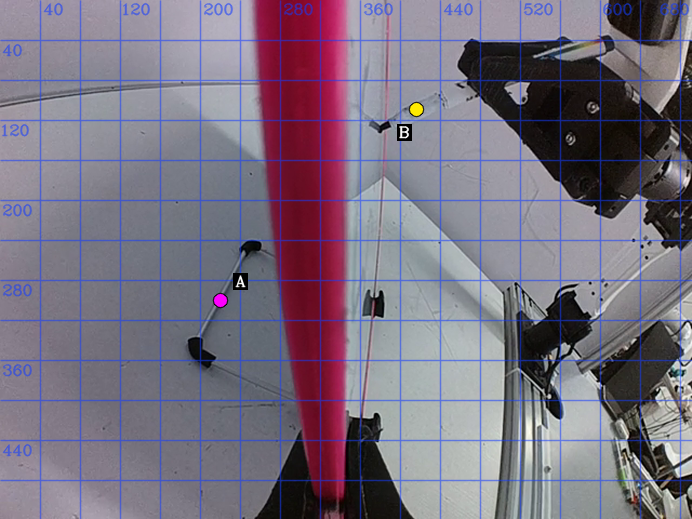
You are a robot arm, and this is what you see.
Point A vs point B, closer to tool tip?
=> point B
